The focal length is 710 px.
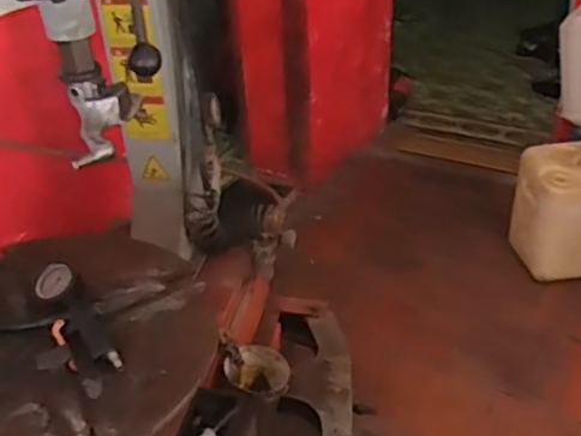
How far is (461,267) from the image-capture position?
2361 mm

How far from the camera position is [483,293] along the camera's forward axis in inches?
89.67

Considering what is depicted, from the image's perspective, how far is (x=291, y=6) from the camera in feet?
7.78

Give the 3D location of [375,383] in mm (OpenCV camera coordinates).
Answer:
(249, 487, 2071)

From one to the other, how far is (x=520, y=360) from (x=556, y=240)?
0.38 m

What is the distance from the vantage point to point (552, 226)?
84.37 inches

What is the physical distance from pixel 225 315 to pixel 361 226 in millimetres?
1191

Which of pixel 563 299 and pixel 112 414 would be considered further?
pixel 563 299

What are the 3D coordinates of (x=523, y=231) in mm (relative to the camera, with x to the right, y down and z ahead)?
(739, 42, 2238)

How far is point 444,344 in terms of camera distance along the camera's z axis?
7.067 ft

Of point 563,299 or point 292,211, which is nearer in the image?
point 563,299

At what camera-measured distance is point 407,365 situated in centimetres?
210.6

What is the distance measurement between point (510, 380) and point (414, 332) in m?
0.31

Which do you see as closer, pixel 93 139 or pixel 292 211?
pixel 93 139

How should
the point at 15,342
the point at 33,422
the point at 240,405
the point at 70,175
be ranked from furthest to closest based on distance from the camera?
the point at 70,175, the point at 240,405, the point at 15,342, the point at 33,422

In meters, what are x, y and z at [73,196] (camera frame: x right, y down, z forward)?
(-0.544, -0.054, 1.767)

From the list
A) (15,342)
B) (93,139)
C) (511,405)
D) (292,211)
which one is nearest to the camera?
(93,139)

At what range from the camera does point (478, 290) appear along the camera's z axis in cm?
229.1

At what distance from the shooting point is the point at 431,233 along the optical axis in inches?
98.27

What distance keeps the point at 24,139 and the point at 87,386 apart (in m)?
0.85

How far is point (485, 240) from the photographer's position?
8.096 feet

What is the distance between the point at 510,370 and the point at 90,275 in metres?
1.46

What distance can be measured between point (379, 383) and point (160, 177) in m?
0.99
